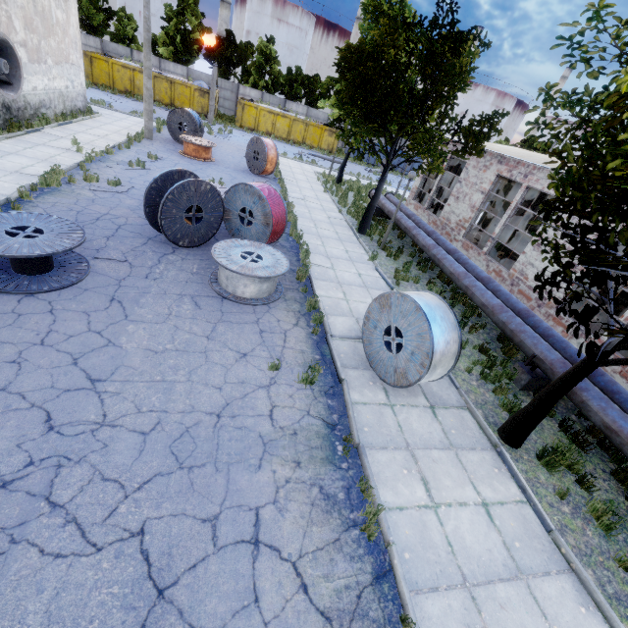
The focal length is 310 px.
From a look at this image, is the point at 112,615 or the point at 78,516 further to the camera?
the point at 78,516

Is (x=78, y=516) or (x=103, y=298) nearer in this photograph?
(x=78, y=516)

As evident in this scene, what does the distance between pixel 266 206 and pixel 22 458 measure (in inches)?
317

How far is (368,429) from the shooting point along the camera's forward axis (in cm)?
598

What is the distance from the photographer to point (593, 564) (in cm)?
502

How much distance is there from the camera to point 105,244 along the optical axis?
862 centimetres

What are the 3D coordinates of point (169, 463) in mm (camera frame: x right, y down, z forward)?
(-2078, 2148, 4508)

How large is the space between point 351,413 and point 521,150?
20.5m

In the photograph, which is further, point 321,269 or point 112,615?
point 321,269

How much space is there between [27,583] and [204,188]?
28.3ft

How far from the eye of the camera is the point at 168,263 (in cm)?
873

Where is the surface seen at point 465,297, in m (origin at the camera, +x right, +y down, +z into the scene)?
(5.74, -0.61, 11.88)

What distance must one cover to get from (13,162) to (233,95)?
1353 inches

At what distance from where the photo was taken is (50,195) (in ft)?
33.0

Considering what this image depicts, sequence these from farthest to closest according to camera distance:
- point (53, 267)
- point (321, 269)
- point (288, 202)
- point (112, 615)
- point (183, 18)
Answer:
point (183, 18) → point (288, 202) → point (321, 269) → point (53, 267) → point (112, 615)

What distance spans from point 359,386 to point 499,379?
4.20m

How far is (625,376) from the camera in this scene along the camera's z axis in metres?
8.95

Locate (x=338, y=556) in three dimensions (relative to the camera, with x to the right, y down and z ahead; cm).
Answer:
(32, 321, 414)

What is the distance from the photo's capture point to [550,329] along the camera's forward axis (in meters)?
9.02

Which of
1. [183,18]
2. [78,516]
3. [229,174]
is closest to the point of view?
[78,516]

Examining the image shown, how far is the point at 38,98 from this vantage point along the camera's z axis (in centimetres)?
1568

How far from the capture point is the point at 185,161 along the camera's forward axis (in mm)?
17656

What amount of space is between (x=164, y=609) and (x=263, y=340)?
467 cm
